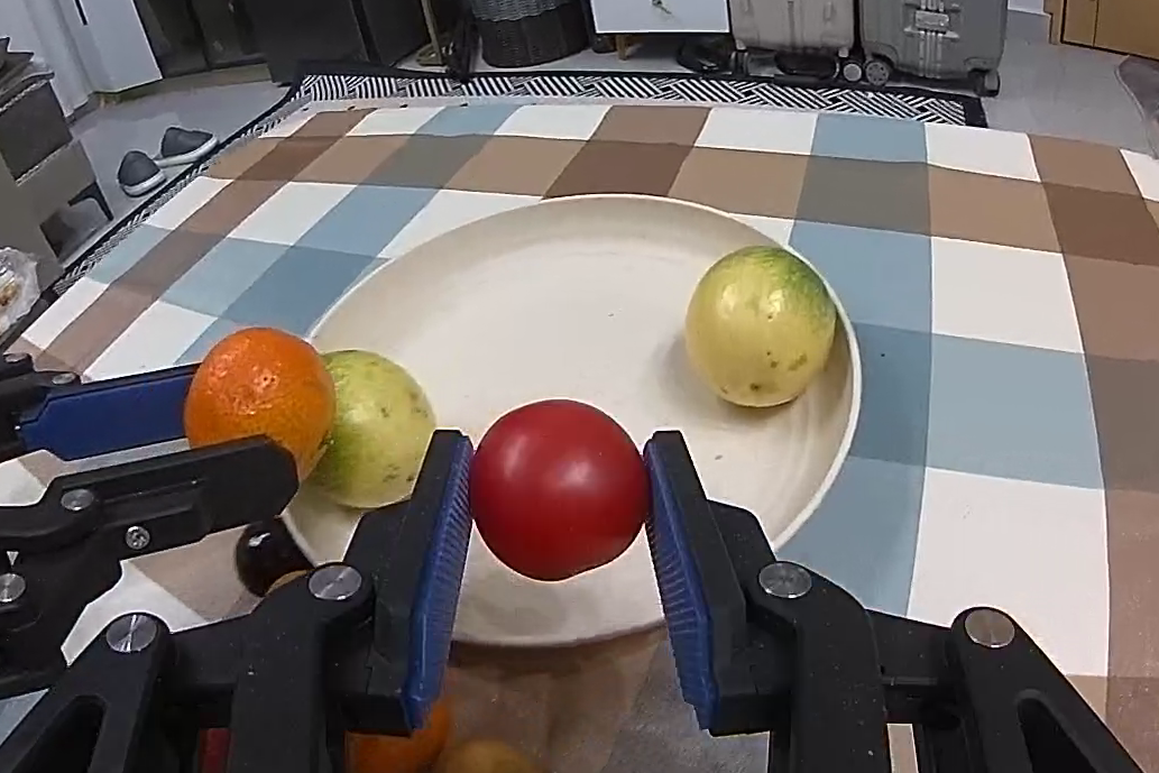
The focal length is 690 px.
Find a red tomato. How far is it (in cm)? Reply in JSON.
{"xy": [560, 504], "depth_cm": 11.3}
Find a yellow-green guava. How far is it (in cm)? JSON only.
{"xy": [762, 327], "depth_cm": 20.8}
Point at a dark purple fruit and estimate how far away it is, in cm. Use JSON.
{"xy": [268, 557], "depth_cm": 19.9}
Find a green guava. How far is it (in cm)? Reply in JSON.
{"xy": [373, 431], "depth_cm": 20.7}
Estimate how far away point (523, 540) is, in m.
0.115
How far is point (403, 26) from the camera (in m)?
2.054
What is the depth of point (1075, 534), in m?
0.166
